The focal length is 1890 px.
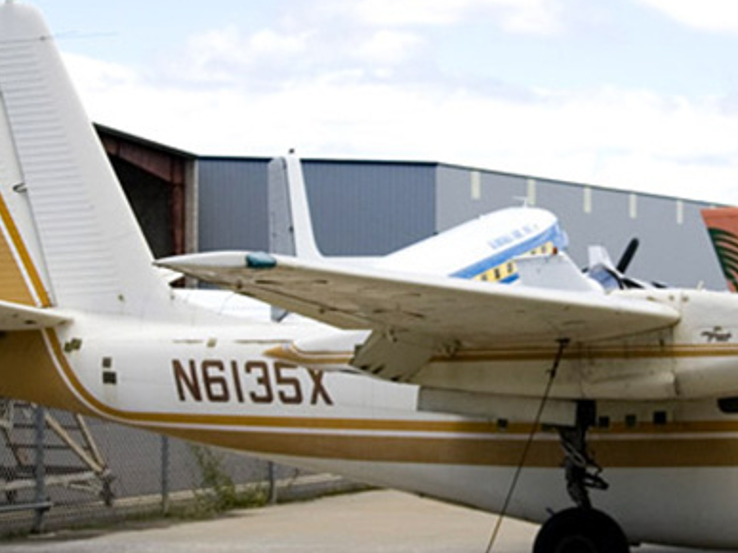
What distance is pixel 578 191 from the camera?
64.1m

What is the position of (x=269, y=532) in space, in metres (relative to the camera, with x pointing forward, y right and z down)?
(21.38, -1.10, 2.88)

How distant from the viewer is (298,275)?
12.2 m

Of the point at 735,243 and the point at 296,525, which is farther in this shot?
the point at 735,243

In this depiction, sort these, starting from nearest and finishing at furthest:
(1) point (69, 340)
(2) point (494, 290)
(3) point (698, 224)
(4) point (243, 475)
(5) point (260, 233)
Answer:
(2) point (494, 290) < (1) point (69, 340) < (4) point (243, 475) < (5) point (260, 233) < (3) point (698, 224)

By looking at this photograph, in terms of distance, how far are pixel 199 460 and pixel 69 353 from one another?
772 centimetres

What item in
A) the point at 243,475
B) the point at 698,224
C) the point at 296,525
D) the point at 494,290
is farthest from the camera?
the point at 698,224

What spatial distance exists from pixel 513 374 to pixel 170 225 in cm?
4003

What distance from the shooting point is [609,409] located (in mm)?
15448

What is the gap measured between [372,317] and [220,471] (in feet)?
37.0

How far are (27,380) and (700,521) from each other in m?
6.41

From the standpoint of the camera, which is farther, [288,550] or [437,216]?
[437,216]

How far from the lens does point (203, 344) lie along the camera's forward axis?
56.0ft

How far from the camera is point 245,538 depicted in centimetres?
2069

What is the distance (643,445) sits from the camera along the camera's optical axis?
1535cm

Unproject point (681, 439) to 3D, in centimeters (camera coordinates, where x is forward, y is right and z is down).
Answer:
(1524, 255, 133)

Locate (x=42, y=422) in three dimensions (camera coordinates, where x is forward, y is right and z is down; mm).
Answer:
(21367, -3584, 1615)

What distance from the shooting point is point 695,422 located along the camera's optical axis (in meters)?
15.2

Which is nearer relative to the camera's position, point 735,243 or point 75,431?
point 75,431

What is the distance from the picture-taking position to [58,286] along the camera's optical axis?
18.0 meters

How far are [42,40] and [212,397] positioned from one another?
3.98 metres

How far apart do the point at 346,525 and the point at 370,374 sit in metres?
7.22

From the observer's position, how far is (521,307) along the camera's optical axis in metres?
13.4
